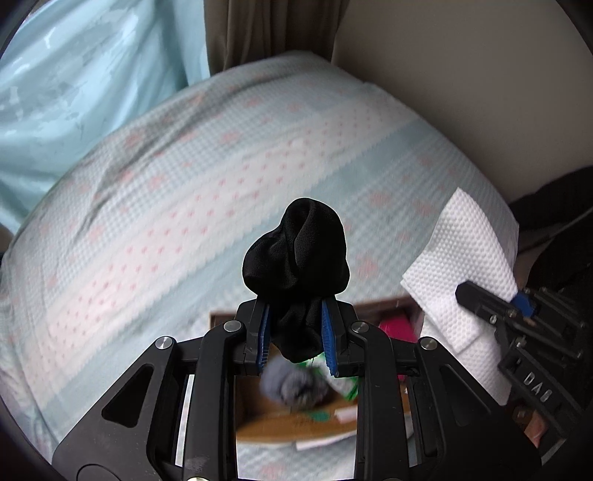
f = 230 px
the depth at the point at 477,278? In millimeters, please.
124 mm
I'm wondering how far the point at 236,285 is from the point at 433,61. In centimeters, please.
90.1 cm
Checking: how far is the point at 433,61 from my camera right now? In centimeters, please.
52.9 cm
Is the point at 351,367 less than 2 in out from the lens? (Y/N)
N
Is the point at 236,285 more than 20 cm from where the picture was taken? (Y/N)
Y
